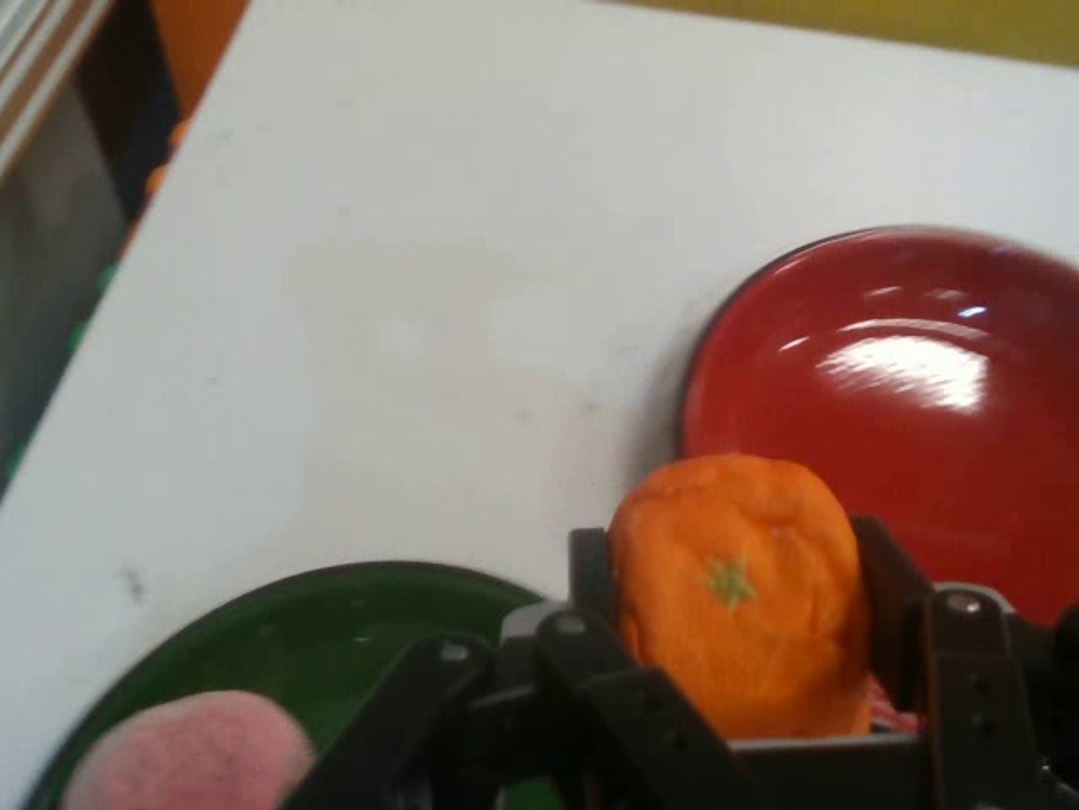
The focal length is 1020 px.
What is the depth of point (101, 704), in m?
0.33
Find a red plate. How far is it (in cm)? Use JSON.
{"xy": [901, 361], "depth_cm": 46.5}
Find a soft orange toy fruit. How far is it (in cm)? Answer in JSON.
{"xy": [735, 566], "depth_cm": 16.2}
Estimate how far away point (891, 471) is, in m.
0.43
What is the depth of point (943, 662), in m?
0.12
